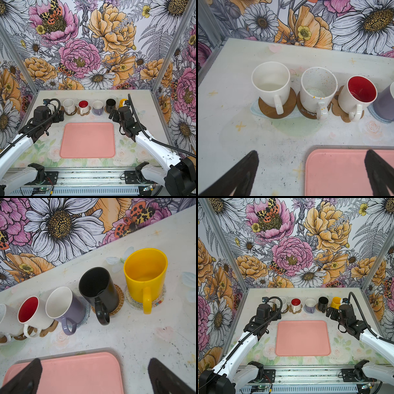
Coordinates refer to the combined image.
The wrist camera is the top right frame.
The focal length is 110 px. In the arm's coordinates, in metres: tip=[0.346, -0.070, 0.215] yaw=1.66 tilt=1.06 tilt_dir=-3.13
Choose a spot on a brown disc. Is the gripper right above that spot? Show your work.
Brown disc: pixel (307, 113)
Going straight down, the gripper lands at: (300, 168)
Error right in the picture: about 0.012 m
Error up in the picture: about 0.125 m
Picture right, in the arm's axes = (cos(yaw), sin(yaw)) = (cos(1.66), sin(1.66)) = (-0.089, 0.996)
Picture up, in the arm's axes = (-sin(yaw), cos(yaw)) = (-0.996, -0.089)
Move = error right * picture right + error up * picture up = 0.012 * (-0.089, 0.996) + 0.125 * (-0.996, -0.089) = (-0.126, 0.001) m
Goal = tip + move = (0.346, -0.070) + (-0.126, 0.001) = (0.220, -0.069) m
Distance to move = sqrt((-0.126)^2 + 0.001^2) = 0.126 m
Lined up (within 0.02 m)? 0.126 >= 0.02, so no
